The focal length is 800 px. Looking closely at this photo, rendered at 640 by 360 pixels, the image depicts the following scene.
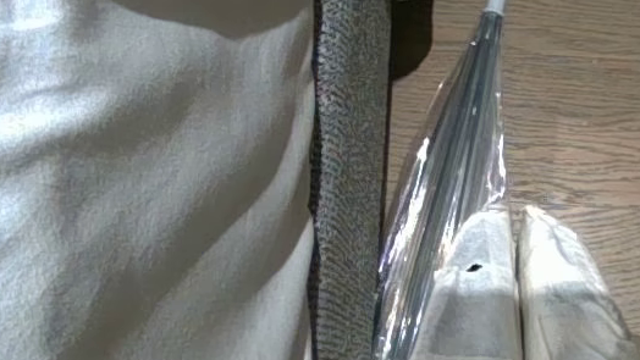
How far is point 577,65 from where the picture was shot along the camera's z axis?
0.665 meters

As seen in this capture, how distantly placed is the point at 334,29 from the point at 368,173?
0.092 metres

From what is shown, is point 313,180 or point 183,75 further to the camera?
point 313,180

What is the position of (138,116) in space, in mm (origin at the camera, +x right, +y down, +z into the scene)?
(-43, -15, 205)

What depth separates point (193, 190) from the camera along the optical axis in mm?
226

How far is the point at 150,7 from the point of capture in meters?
0.207

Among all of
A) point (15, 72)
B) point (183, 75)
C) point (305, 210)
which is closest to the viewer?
point (15, 72)

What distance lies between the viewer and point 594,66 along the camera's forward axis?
2.174ft

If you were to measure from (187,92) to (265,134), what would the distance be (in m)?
0.041

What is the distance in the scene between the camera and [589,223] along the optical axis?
2.083 feet

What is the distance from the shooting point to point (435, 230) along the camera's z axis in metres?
0.614

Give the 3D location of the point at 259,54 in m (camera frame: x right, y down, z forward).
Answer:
(-0.017, -0.038, 0.253)

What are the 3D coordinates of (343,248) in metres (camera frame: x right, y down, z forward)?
(0.012, 0.032, 0.373)

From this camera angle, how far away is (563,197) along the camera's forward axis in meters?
0.643

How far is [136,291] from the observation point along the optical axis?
8.21 inches

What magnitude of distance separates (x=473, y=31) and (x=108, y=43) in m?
0.516

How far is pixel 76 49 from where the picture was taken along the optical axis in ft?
0.616

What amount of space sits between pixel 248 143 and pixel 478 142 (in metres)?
0.411

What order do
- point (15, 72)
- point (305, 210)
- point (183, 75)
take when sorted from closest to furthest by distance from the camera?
1. point (15, 72)
2. point (183, 75)
3. point (305, 210)

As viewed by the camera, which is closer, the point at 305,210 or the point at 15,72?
the point at 15,72

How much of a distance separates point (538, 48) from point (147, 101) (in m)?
0.528

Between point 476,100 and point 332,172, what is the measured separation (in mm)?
320
